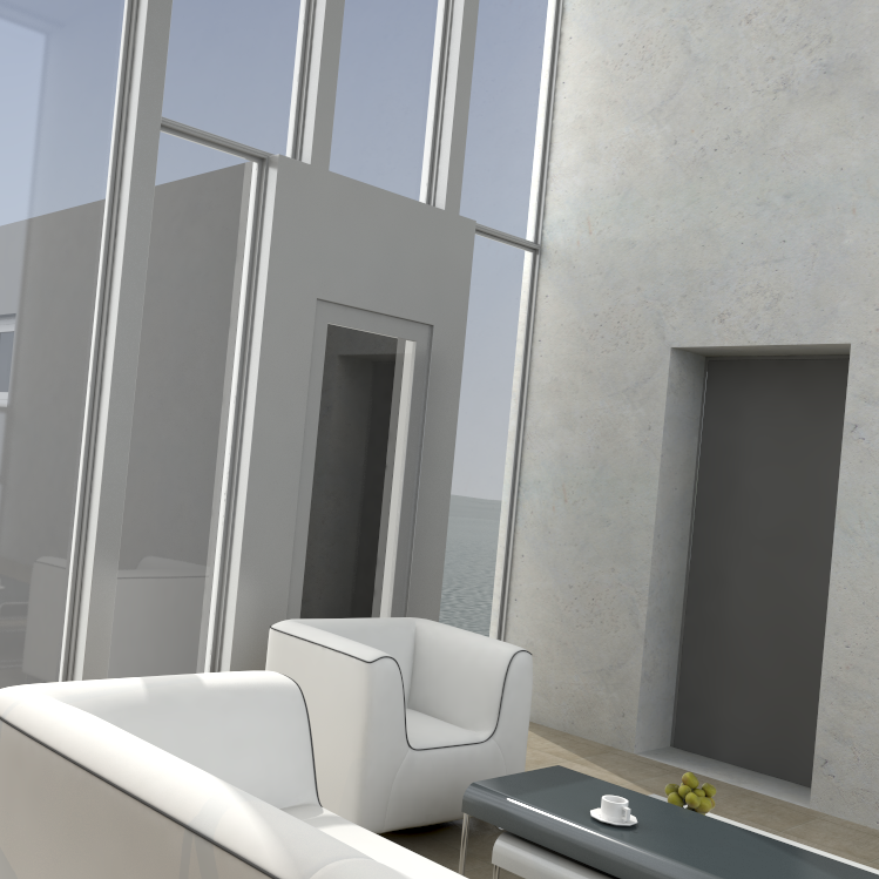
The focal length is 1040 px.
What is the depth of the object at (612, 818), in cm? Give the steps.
Endpoints: (590, 816), (635, 817)
Actual size ≈ 13.1 cm
Size in pixels = √((635 - 590)² + (817 - 816)²) = 45 px
Depth = focal length × actual size / size in pixels = 1040 × 13.1 / 45 = 302.8 cm
